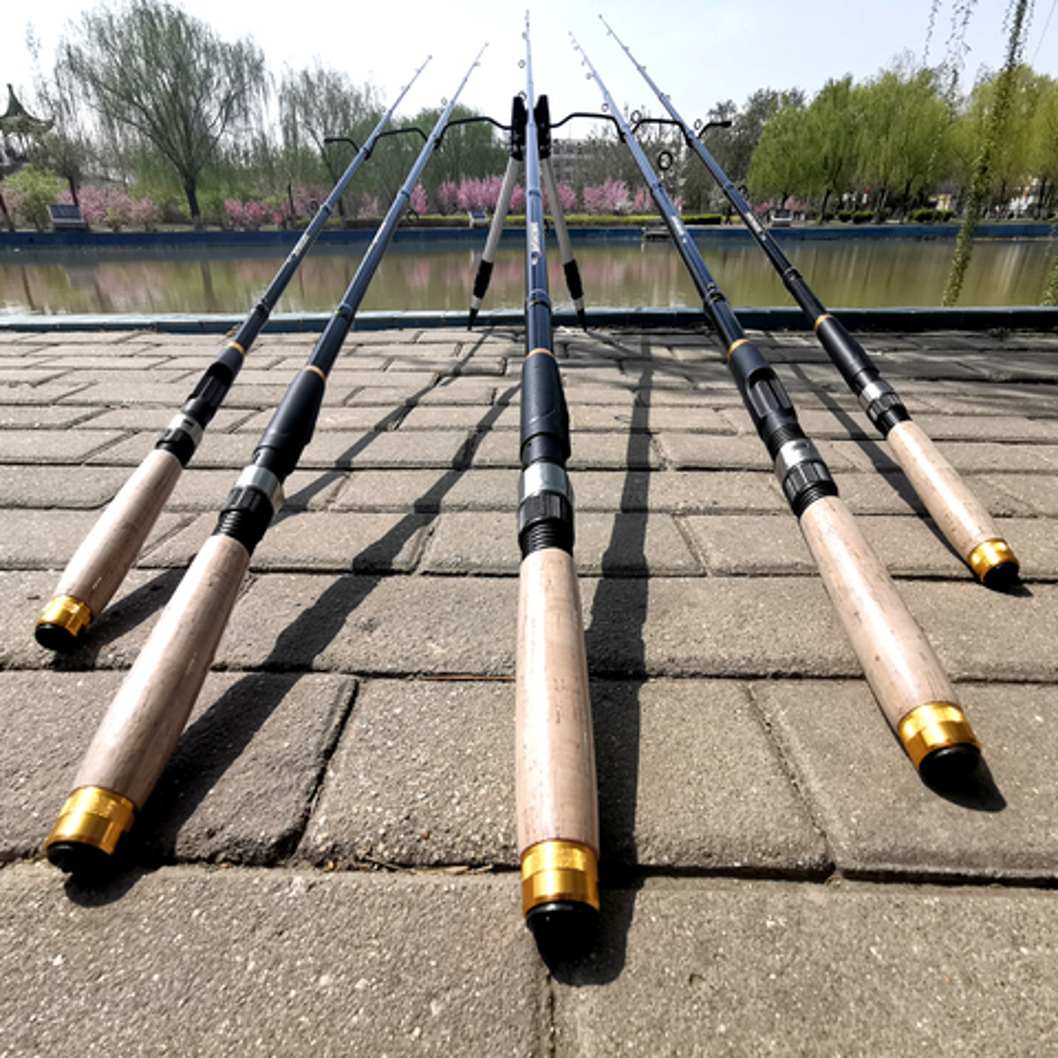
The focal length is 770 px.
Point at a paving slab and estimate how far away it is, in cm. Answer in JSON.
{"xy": [422, 779], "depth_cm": 32.7}
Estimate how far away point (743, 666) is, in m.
0.395
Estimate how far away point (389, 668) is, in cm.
39.4
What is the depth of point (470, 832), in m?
0.302
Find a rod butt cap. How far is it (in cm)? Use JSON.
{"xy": [89, 829], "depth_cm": 26.5}
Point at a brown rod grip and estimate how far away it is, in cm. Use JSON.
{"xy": [554, 708], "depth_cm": 27.8}
